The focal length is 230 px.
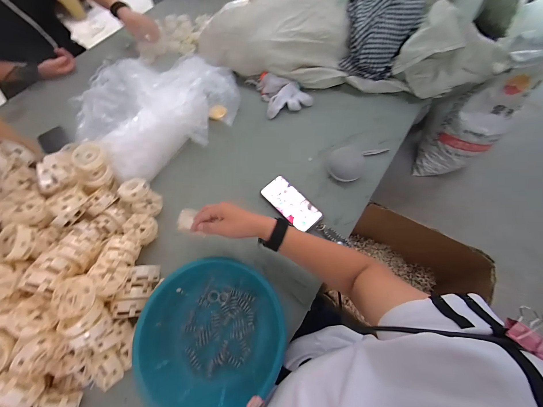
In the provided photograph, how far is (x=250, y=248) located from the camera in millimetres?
564

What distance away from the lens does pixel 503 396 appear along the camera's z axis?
14.1 centimetres

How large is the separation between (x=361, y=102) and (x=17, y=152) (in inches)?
34.86

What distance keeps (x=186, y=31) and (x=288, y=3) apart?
444 mm

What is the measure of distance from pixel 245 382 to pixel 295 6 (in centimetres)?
96.6

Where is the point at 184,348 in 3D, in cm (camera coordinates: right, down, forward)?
(-16.9, 28.3, 44.5)

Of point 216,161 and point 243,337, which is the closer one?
point 243,337

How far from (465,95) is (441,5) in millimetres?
713

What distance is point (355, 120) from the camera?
2.357ft

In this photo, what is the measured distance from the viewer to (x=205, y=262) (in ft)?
1.549

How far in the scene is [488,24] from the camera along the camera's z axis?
1.094 m

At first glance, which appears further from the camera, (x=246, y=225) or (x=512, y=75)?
(x=512, y=75)

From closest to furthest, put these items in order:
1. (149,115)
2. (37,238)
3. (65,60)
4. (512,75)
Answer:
1. (37,238)
2. (149,115)
3. (65,60)
4. (512,75)

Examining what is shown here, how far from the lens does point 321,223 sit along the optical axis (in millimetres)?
578

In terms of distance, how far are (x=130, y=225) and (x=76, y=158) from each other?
21.9cm

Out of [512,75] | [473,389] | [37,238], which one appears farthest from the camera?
[512,75]

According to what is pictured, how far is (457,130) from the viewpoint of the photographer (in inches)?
45.67

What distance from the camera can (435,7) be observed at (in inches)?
24.47

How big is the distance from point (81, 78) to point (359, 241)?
1.385 meters

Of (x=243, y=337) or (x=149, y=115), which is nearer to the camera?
(x=243, y=337)

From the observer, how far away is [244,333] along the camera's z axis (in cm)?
45.9

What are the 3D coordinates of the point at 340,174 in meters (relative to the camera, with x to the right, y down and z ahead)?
(0.185, -0.077, 0.614)

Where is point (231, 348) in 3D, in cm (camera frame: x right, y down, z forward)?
(-7.8, 28.4, 44.8)
